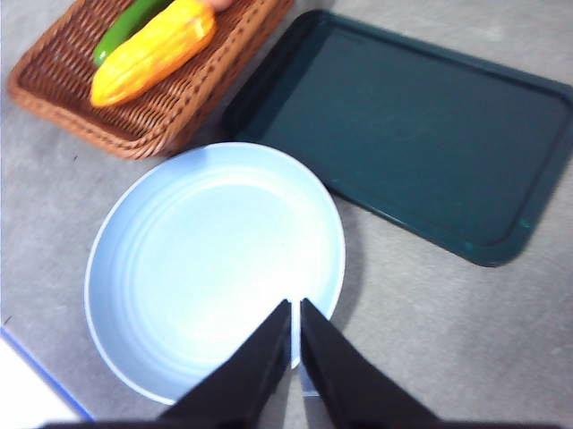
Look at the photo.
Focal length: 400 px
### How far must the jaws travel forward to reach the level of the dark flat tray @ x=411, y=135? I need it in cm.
About 22.5 cm.

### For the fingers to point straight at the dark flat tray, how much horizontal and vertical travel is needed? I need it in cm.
Right: 9.5 cm / up: 1.2 cm.

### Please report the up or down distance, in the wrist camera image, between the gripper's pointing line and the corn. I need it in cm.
Up: 7.8 cm.

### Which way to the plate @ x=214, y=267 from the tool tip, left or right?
Left.

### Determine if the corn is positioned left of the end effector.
Yes.

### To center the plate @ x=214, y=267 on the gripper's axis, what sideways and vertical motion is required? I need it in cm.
Left: 6.3 cm / down: 8.3 cm.

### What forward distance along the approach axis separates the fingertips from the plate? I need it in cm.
About 17.7 cm.

